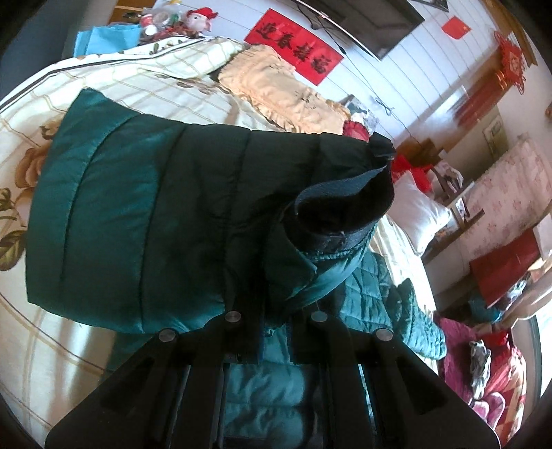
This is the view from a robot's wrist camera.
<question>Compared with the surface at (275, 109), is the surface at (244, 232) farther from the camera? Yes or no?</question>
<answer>No</answer>
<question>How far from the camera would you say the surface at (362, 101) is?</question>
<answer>100.4 cm</answer>
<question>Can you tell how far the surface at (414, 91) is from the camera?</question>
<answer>87.5 cm</answer>
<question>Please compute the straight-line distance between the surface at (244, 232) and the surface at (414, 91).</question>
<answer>142.1 cm</answer>
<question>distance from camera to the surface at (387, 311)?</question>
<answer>34.8 cm</answer>
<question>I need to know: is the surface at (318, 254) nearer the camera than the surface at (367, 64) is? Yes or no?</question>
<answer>Yes</answer>
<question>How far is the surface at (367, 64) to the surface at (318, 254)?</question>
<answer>127.3 cm</answer>
